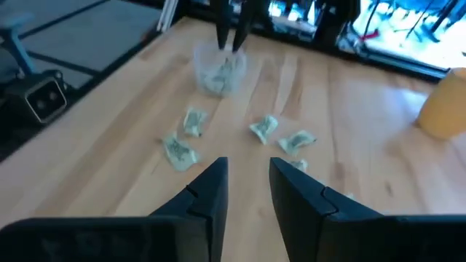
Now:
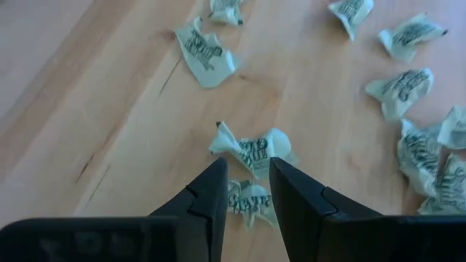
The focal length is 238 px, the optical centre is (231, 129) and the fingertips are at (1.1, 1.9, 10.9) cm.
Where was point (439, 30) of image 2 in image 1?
[311, 139]
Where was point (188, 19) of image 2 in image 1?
[170, 131]
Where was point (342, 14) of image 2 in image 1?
[258, 130]
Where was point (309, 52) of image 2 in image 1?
[239, 151]
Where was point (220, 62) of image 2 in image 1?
[188, 157]
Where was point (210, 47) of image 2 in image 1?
[182, 148]
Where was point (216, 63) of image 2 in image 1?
[185, 157]
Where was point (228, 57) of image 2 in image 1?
[192, 154]
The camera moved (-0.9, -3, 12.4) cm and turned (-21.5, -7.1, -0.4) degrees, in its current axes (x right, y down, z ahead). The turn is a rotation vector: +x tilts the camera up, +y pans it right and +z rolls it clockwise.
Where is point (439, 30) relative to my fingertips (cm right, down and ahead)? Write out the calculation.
Match in image 1: (311, 139)
Lens distortion: small
Without the rotation = (311, 139) rotated by (21.5, 7.1, 0.4) degrees = (352, 45)
Shift in x = 352 - 439 = -87 px
Pixels from centre = 352 - 231 = 121 px
Depth = (focal length * move right - pixels from centre * move ahead) / shift = (238 * (-0.9) - 121 * 12.4) / (-87) = (-214.2 - 1500.4) / (-87) = -1714.6 / (-87) = 19.7 cm
Right of the camera ≈ 17.4 cm
Down from the camera ≈ -8.2 cm
From the fingertips = (right, down, depth) - fingertips = (17.4, -8.2, 19.7) - (1.1, 1.9, 10.9) = (16.3, -10.1, 8.8) cm
Between the fingers? no
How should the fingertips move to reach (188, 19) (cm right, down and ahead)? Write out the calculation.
Match in image 1: (170, 131)
Lens distortion: small, but the point shifts too little to triangulate reliably
Depth by eye ≈ 18.7 cm
Right of the camera = (x - centre x) * depth / focal length = (188 - 231) * 18.7 / 238 = -3.4 cm
Down from the camera = (y - centre y) * depth / focal length = (19 - 129) * 18.7 / 238 = -8.6 cm
From the fingertips = (right, down, depth) - fingertips = (-3.4, -8.6, 18.7) - (1.1, 1.9, 10.9) = (-4.5, -10.5, 7.8) cm
Between the fingers? no
